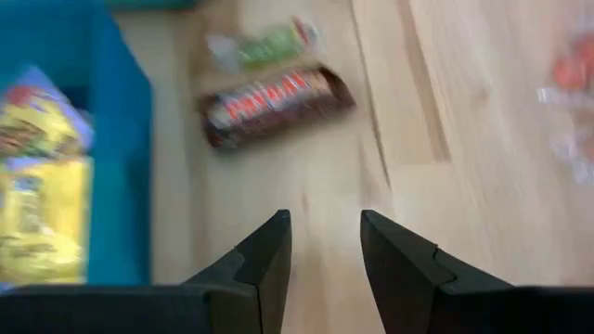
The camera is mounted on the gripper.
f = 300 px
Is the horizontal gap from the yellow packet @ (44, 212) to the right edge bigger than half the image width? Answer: Yes.
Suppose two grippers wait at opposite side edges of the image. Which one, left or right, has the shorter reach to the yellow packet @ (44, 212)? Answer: Left.
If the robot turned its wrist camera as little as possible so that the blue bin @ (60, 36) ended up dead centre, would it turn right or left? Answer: Left.
